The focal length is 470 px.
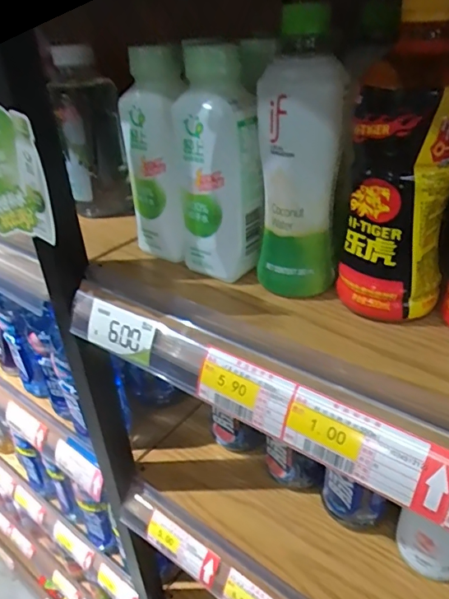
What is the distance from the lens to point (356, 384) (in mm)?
269

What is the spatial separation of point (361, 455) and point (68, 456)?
1.519 feet

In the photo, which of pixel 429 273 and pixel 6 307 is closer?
pixel 429 273

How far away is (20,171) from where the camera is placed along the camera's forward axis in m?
0.305

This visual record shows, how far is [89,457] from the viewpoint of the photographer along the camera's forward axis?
585 millimetres

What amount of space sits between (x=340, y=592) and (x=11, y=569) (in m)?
1.412

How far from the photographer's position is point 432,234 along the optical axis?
296 mm

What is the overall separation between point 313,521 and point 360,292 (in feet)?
0.960

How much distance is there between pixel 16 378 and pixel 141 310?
42.8 cm

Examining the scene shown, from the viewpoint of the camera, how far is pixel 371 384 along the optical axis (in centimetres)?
26.7

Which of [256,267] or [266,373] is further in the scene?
[256,267]

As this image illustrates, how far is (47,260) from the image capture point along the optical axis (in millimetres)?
444

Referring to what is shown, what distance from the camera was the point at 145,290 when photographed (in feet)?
1.235

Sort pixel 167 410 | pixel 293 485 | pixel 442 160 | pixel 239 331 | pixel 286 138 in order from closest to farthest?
pixel 442 160 → pixel 286 138 → pixel 239 331 → pixel 293 485 → pixel 167 410

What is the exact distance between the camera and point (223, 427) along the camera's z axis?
0.554m

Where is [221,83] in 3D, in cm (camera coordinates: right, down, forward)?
(-0.2, -14.0, 30.4)

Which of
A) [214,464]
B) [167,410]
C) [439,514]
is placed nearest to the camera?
[439,514]

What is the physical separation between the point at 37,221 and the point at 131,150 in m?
0.107

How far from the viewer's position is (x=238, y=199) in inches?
13.51

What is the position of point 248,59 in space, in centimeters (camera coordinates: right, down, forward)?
(1.6, -15.8, 30.8)

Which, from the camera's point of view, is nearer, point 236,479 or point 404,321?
point 404,321

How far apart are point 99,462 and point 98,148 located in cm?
36.6

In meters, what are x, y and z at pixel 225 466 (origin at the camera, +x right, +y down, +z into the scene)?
(0.001, 0.198, 0.558)
